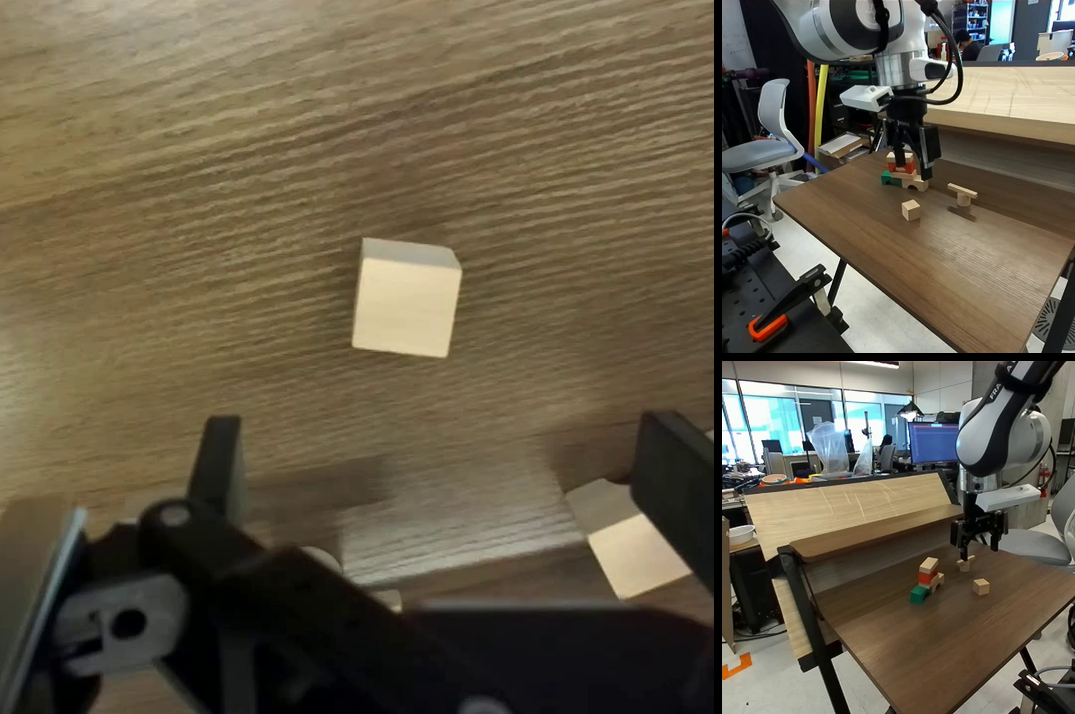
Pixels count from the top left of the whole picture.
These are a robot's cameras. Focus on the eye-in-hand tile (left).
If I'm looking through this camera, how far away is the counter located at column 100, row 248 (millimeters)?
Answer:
257 millimeters.
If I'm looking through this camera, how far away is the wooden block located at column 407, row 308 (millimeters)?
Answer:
225 millimeters.
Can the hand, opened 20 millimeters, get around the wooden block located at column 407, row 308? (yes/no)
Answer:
No.
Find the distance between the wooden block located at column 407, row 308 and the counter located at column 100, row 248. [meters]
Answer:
0.112 meters.
